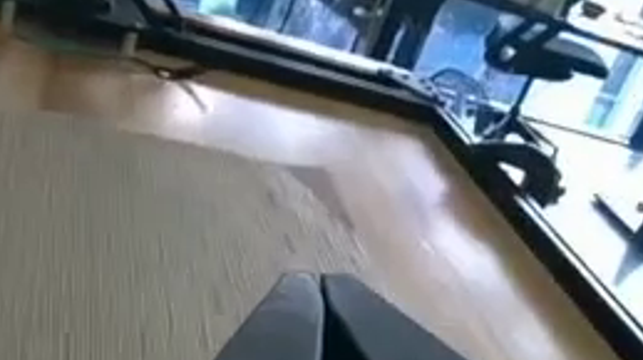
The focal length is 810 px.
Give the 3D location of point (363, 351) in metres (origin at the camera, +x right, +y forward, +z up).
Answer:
(0.004, 0.081, -0.017)

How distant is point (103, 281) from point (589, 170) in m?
3.687

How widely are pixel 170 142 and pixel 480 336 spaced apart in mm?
249

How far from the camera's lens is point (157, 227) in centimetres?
46.0

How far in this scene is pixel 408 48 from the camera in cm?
291.4

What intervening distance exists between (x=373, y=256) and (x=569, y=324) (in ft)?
0.458

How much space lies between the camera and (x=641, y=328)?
54.8 cm

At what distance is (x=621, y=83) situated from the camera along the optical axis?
3966 millimetres

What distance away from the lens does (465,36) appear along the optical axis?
11.024 feet

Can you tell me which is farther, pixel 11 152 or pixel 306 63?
pixel 306 63

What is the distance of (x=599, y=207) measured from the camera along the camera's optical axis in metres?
3.533

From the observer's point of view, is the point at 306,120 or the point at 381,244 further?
the point at 306,120

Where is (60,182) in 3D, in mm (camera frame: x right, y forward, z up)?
(-154, 462, -1)

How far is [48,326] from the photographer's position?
0.347m

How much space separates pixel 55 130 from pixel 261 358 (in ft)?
1.561

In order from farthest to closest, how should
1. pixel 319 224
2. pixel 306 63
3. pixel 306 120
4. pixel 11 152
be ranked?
pixel 306 63 > pixel 306 120 > pixel 319 224 > pixel 11 152

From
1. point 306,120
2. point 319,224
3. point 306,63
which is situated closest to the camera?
point 319,224

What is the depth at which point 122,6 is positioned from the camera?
724 millimetres

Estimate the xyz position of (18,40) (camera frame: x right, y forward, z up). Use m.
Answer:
(-0.251, 0.643, 0.115)

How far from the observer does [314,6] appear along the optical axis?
309.3cm

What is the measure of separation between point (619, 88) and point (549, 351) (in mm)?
3737

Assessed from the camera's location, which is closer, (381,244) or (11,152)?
(11,152)

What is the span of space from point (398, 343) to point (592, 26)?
2757 mm
